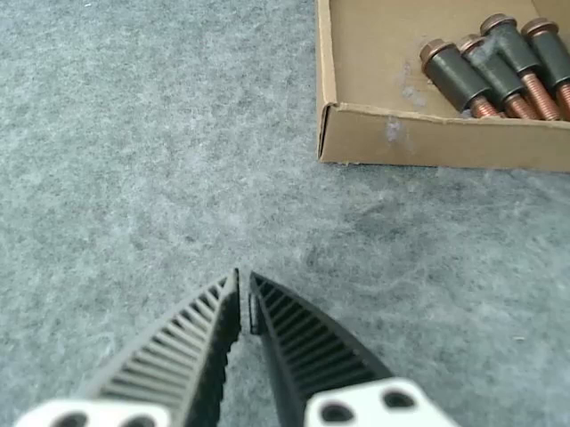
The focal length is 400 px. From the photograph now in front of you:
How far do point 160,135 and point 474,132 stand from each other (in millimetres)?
148

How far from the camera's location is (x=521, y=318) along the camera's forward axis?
0.537 feet

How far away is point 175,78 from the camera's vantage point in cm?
22.3

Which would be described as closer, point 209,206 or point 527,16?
point 209,206

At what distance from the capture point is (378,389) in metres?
0.074

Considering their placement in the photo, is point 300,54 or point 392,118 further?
point 300,54

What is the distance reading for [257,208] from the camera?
0.187 meters

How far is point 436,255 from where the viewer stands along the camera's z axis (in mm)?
176

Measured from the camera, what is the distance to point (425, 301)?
0.167 metres

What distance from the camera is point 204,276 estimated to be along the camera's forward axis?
0.175 meters

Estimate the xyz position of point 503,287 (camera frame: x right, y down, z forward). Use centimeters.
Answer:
(9.2, 3.0, 16.9)

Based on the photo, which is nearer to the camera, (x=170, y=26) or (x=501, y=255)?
(x=501, y=255)

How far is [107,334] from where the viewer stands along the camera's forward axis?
0.543 ft

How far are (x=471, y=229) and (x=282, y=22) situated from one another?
0.160 m

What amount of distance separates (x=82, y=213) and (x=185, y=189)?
4.9 centimetres

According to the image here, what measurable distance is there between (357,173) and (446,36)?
106 millimetres

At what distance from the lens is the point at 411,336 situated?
0.529ft

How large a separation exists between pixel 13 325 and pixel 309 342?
0.142m

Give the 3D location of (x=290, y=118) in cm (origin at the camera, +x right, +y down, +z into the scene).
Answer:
(0.4, -5.1, 20.9)

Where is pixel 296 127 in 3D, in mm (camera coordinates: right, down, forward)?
(6, -45, 207)

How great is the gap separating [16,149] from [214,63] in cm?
11.2
